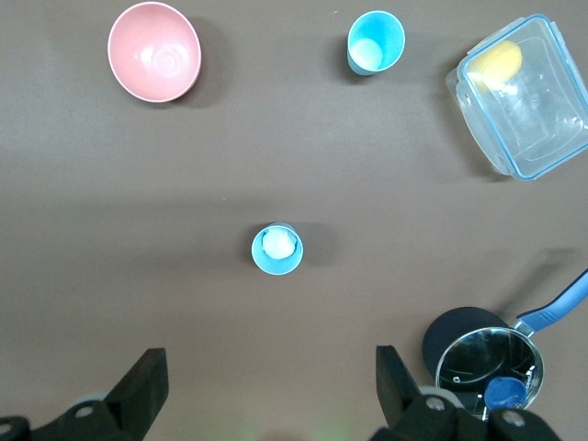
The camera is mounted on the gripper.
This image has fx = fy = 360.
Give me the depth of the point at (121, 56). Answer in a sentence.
The depth is 52.1 cm.

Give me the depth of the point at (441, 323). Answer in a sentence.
The depth is 61.3 cm.

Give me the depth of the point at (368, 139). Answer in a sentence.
The depth is 57.4 cm.

